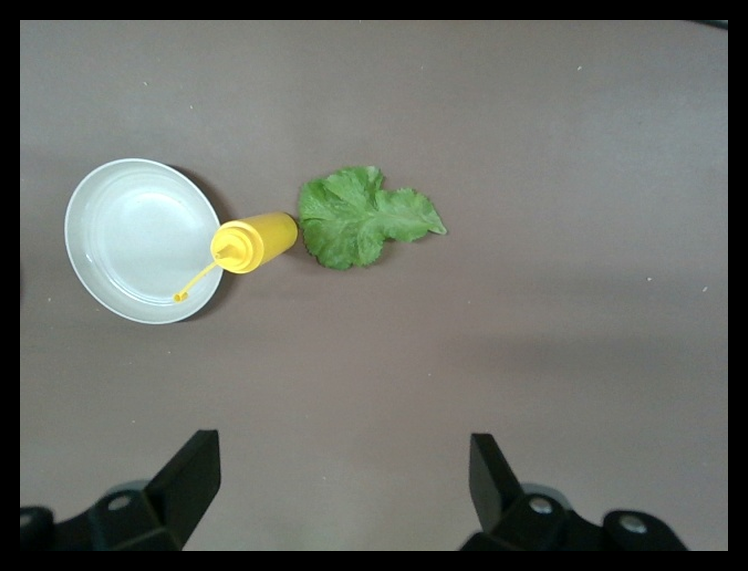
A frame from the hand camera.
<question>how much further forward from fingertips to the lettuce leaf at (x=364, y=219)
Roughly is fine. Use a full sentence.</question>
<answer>Moving straight along its axis, the tool tip reaches the level of the lettuce leaf at (x=364, y=219) after 34 cm.</answer>
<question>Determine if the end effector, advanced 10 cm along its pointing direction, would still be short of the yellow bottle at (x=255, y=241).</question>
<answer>yep</answer>
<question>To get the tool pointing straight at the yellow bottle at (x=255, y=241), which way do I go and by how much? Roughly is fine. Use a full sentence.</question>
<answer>Aiming the tool tip at the yellow bottle at (x=255, y=241) without moving forward requires 10 cm left and 7 cm up.</answer>
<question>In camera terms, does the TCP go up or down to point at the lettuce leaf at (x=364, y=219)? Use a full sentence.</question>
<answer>Per the wrist feed, pointing the jaws at the lettuce leaf at (x=364, y=219) needs a move up.</answer>
